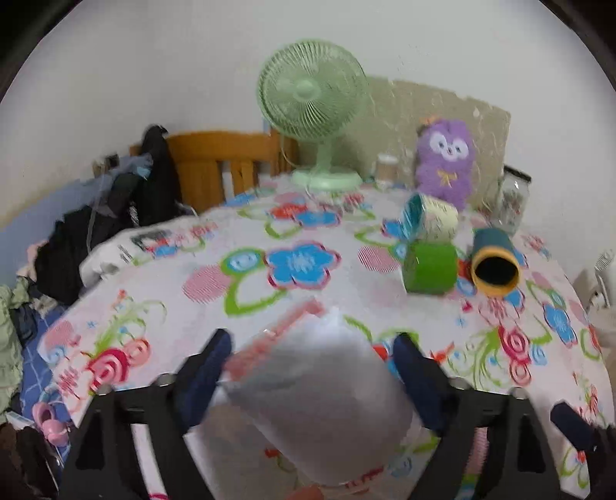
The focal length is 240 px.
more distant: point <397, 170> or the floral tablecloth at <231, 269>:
point <397, 170>
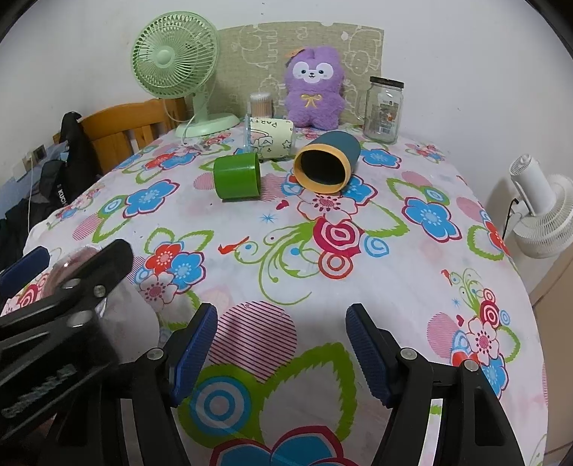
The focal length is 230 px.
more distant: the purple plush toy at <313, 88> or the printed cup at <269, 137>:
the purple plush toy
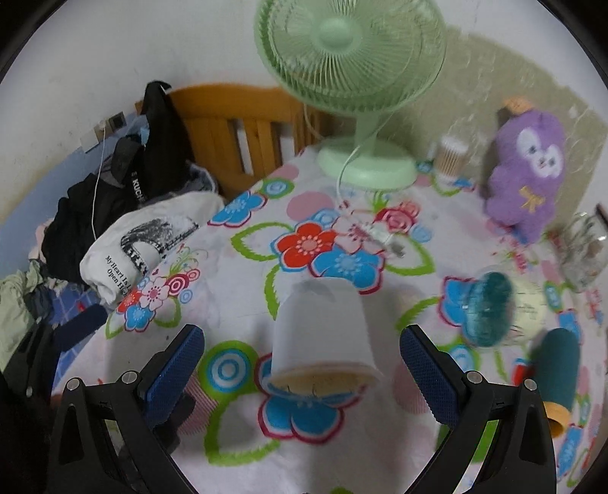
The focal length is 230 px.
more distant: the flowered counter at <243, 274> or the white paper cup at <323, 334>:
the flowered counter
